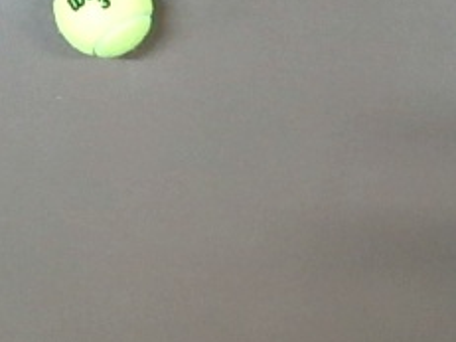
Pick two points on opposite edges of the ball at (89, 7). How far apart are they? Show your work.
Real size ≈ 6.8 cm
Opposite edges: (54, 7), (152, 7)
Apparent size = 152 - 54 = 98 px
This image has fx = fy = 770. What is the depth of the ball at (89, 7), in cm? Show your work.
Depth = focal length * real size / apparent size = 770 * 6.8 / 98 = 53.4 cm
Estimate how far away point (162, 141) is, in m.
0.59
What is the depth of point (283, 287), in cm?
61.3
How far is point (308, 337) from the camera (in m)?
0.62
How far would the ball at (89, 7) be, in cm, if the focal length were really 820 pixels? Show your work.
Depth = focal length * real size / apparent size = 820 * 6.8 / 98 = 56.9 cm
